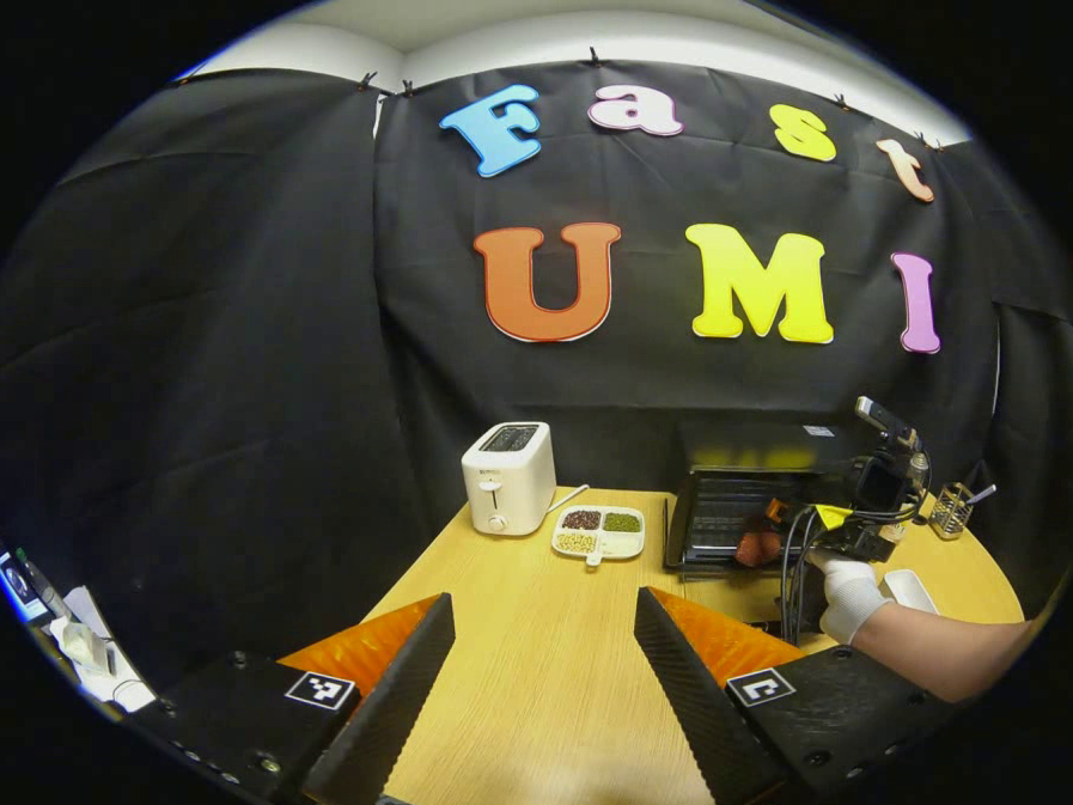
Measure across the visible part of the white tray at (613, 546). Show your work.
Actual size ≈ 15.0 cm
Opposite edges: (552, 536), (644, 536)
Size in pixels = 644 - 552 = 92 px
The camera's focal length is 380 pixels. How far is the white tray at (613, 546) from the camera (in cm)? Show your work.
Depth = focal length × actual size / size in pixels = 380 × 15.0 / 92 = 62.0 cm
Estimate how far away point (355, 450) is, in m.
0.755
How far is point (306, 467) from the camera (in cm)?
66.0
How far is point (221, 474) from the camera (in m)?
0.504
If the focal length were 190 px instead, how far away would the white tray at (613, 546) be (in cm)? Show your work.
Depth = focal length × actual size / size in pixels = 190 × 15.0 / 92 = 31.0 cm
